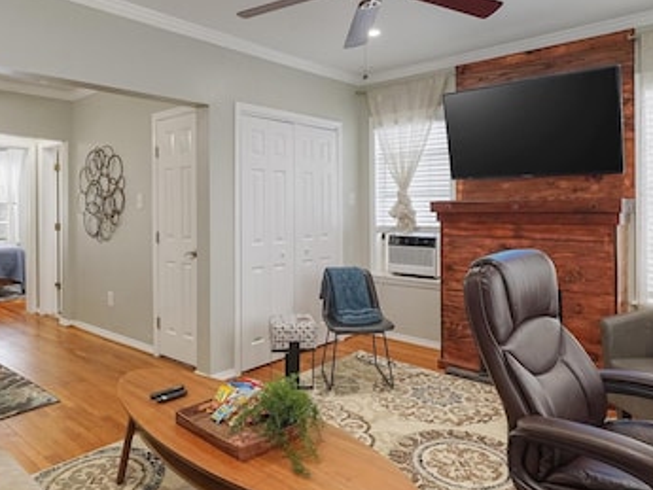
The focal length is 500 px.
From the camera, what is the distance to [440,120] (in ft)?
14.9

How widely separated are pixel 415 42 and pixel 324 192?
157 cm

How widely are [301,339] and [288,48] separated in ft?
7.61

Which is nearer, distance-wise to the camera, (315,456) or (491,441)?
(315,456)

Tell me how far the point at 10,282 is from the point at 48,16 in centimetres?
584

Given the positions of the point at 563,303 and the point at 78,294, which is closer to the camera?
the point at 563,303

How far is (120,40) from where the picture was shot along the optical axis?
3081mm

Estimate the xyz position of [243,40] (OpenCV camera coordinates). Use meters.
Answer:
(-0.66, -1.60, 3.79)

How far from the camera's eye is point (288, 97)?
14.2 feet

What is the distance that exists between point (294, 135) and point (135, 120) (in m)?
1.52

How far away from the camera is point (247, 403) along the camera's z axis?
1962 millimetres

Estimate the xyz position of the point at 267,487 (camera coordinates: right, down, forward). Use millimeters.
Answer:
(-191, 761, 1646)

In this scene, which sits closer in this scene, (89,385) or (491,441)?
(491,441)

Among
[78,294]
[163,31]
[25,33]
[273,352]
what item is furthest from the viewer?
[78,294]

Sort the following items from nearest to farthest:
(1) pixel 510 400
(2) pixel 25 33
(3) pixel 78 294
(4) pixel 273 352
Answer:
(1) pixel 510 400, (2) pixel 25 33, (4) pixel 273 352, (3) pixel 78 294

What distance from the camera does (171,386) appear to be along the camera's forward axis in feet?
8.01

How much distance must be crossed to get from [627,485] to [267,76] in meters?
3.62

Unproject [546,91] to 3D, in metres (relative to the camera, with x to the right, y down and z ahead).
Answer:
(1.52, -1.08, 3.49)

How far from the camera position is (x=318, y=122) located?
4617mm

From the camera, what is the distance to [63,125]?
538 centimetres

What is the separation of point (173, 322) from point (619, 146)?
3.61m

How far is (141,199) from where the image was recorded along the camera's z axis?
15.0ft

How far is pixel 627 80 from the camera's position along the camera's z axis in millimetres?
3501
